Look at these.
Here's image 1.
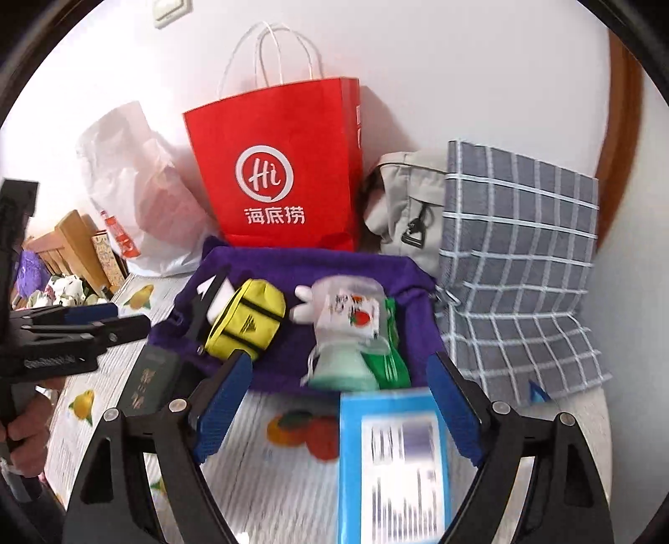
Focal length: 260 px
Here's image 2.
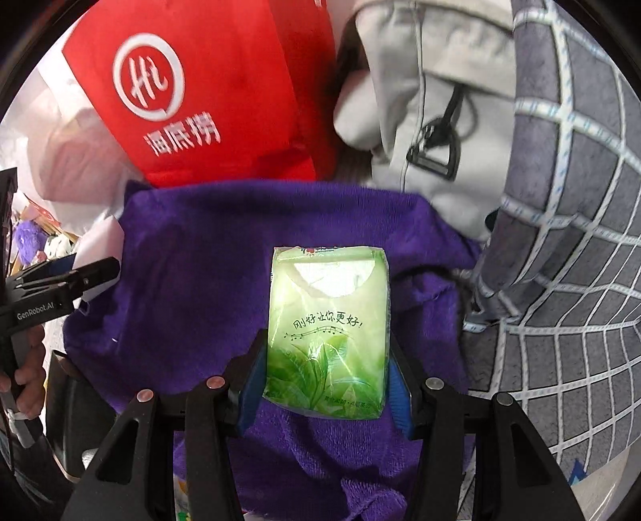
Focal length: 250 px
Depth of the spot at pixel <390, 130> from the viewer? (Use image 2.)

14.3 centimetres.

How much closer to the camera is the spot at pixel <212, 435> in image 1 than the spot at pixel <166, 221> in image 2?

15.6 centimetres.

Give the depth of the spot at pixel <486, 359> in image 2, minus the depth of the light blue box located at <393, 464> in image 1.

-5.4 centimetres.

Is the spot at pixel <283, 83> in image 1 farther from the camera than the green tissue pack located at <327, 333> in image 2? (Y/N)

Y.

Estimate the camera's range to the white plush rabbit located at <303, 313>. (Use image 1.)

32.3 centimetres.

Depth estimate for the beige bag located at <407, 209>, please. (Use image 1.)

33.2 centimetres.

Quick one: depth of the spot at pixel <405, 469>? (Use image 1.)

15.6 centimetres.

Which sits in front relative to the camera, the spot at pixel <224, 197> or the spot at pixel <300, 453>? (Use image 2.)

The spot at pixel <300, 453>.

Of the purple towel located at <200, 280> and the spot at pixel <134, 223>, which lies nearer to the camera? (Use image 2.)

The purple towel located at <200, 280>.

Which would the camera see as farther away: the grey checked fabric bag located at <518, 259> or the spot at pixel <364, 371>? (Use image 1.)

The grey checked fabric bag located at <518, 259>.

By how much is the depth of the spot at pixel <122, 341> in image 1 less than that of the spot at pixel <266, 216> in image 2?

7.6 centimetres.

